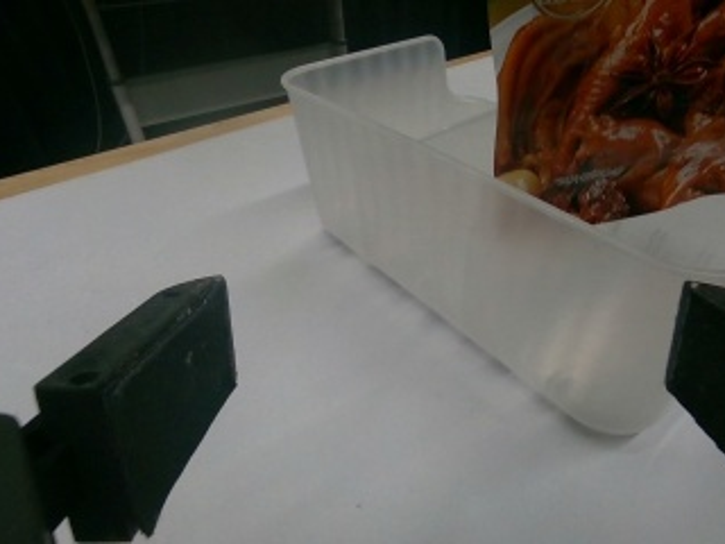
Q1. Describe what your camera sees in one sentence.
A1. Two dark gripper fingers frame a translucent plastic bin on a white surface, with what looks like a food package showing glossy reddish-brown meat at the upper right.

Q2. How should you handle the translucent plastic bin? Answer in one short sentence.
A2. Grip it gently by a side wall and keep it level so that nothing tips out.

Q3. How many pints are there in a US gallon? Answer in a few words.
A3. Eight pints

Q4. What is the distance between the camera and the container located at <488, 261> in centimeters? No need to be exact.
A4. Roughly 19 centimeters

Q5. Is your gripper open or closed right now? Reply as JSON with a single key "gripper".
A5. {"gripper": "open"}

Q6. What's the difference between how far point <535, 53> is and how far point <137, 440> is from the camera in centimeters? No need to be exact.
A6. Roughly 11 centimeters

